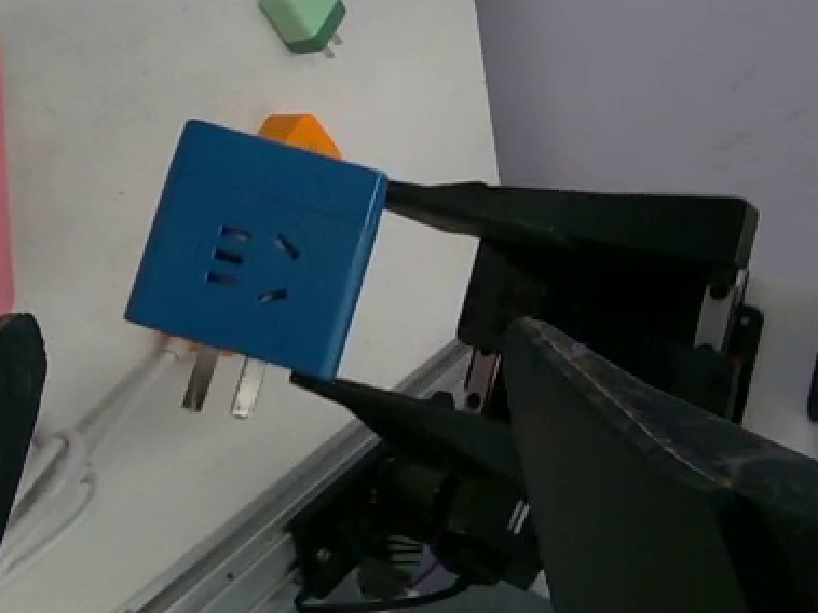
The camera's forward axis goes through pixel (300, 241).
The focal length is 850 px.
**From the gripper's fingertips, what is the position of the small green adapter, in inches? Axes: x right, y down, z forward.**
(0.3, -6.4, 14.9)

